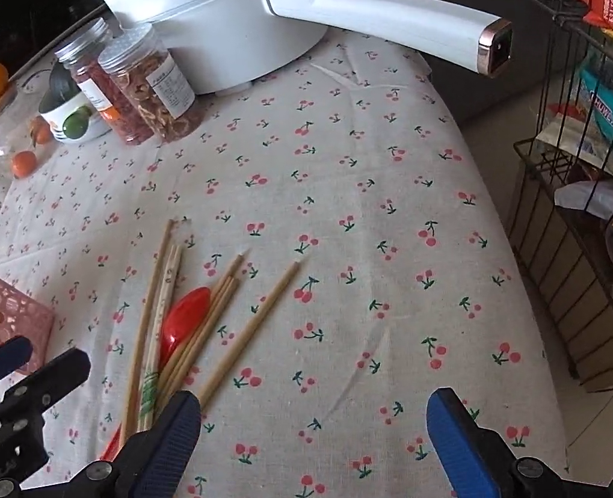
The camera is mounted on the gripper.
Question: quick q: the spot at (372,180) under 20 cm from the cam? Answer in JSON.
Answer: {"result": false}

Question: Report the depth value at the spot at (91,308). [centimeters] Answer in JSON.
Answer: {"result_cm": 27.3}

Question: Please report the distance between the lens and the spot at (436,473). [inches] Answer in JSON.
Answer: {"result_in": 6.0}

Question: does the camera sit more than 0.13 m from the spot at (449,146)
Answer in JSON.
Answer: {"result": true}

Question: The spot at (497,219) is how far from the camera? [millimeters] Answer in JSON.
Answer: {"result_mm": 227}

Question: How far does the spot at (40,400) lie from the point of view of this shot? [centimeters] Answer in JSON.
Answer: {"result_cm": 12.3}

